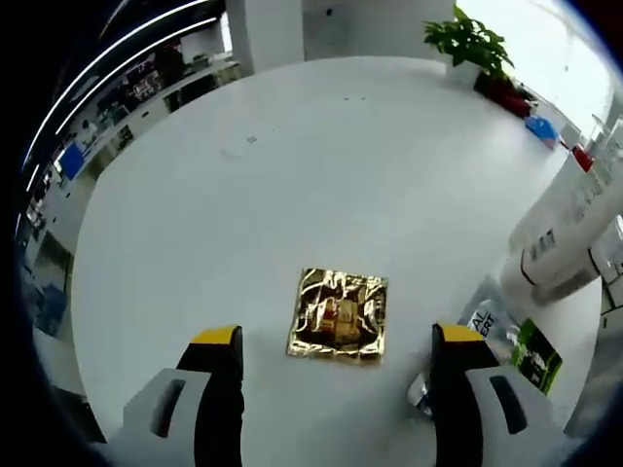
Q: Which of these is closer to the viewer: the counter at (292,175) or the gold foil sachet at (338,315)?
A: The gold foil sachet is the nearer one.
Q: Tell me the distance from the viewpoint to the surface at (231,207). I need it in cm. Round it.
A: I'd say 19 cm.
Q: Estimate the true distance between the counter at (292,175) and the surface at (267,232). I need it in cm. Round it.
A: Just about 7 cm.
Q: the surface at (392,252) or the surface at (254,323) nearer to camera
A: That would be the surface at (254,323).
